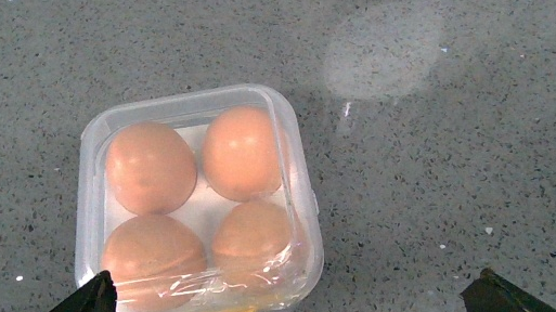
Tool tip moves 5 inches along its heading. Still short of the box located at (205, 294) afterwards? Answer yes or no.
No.
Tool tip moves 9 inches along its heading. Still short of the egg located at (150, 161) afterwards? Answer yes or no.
No.
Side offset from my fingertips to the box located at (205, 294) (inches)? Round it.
left: 1
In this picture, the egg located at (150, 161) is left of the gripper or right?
left
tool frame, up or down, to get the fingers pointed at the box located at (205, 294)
down
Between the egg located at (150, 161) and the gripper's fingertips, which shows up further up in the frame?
The egg located at (150, 161).
